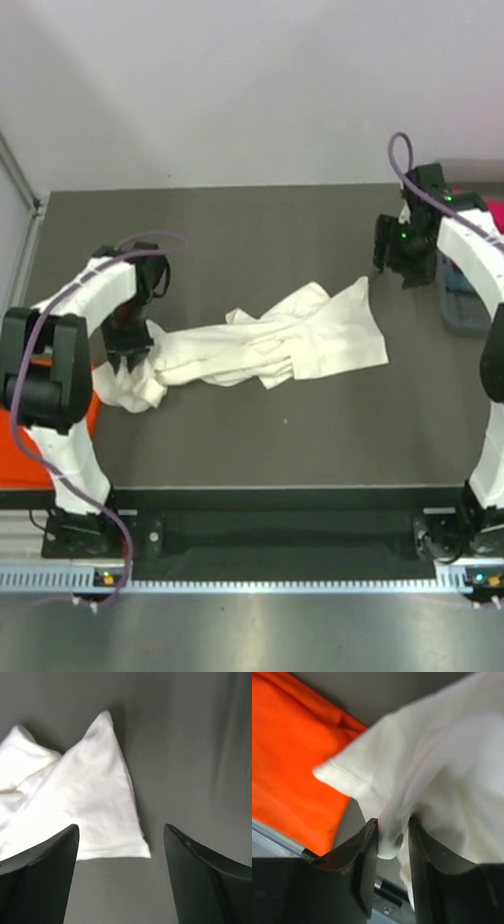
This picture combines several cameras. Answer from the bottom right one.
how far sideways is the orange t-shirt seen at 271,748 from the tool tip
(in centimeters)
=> left: 11.0 centimeters
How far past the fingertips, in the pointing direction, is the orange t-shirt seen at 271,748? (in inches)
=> 2.8 inches
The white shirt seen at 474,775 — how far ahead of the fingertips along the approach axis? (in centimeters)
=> 1.5 centimeters
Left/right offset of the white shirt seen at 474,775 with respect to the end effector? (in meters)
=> right: 0.052 meters
